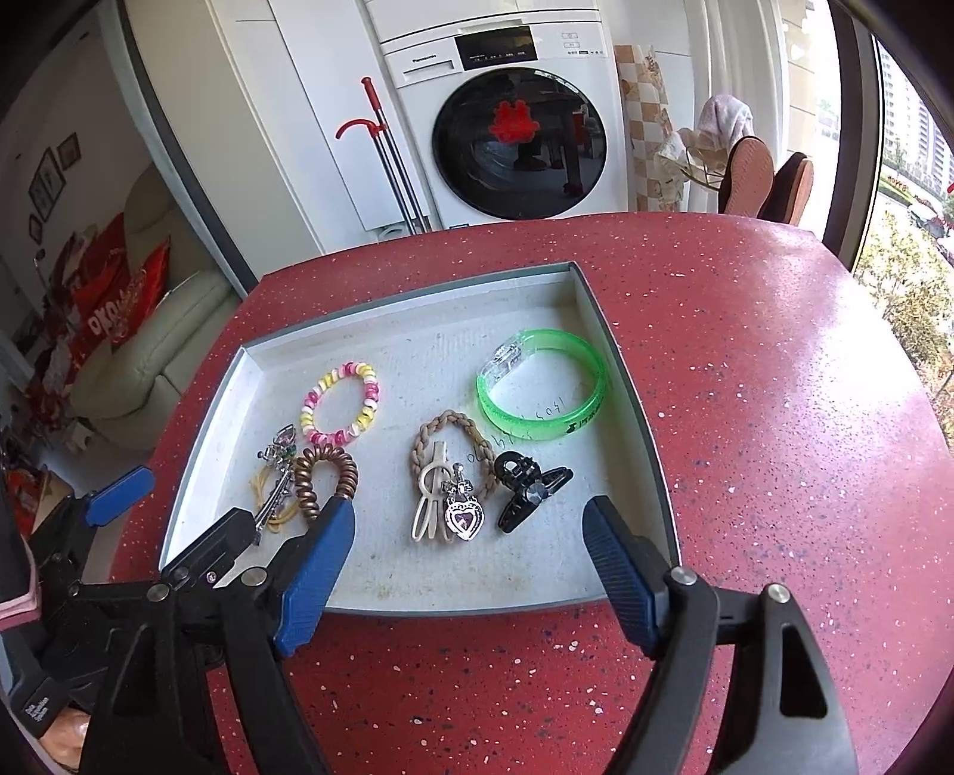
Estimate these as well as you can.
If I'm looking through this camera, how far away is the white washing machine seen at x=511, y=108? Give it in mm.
Looks like 731 mm.
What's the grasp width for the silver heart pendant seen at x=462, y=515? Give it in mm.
18 mm wide.
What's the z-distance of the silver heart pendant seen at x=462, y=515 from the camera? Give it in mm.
I'd estimate 169 mm.
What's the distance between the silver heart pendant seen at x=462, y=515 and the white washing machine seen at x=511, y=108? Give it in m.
My estimate is 1.022 m.
